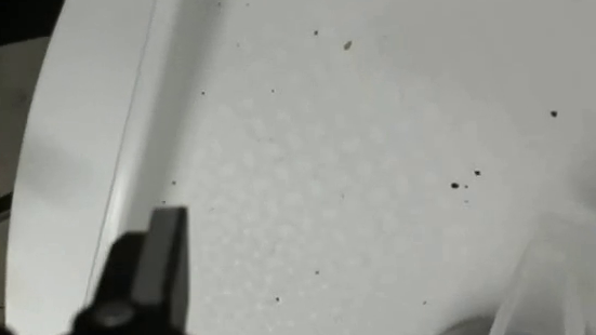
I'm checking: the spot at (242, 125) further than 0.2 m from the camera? yep
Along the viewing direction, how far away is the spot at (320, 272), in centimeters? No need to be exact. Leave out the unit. 36
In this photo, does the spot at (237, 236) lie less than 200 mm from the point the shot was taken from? nope
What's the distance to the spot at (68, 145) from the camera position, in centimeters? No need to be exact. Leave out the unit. 39
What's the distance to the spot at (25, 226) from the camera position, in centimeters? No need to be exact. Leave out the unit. 42
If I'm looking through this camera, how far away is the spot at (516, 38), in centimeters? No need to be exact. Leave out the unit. 31
